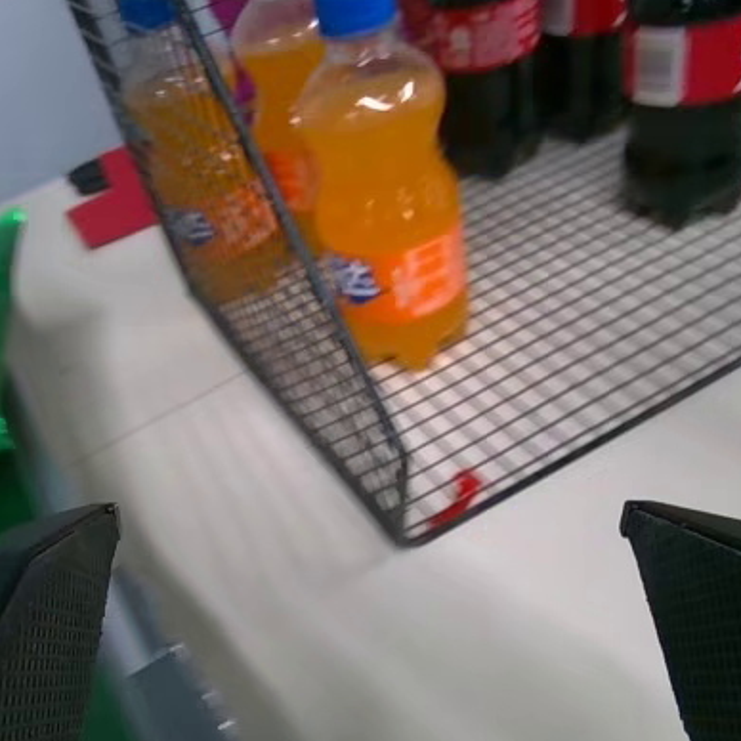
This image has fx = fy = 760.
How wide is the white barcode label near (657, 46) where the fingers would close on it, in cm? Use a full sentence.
A gripper closing on the white barcode label near (657, 46) needs an opening of about 2.0 centimeters.
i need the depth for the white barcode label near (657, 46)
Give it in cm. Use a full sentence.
Seen from the camera, the white barcode label near (657, 46) lies at a depth of 31.9 centimeters.
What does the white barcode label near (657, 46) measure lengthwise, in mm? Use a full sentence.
In real life, the white barcode label near (657, 46) is about 31 millimeters long.
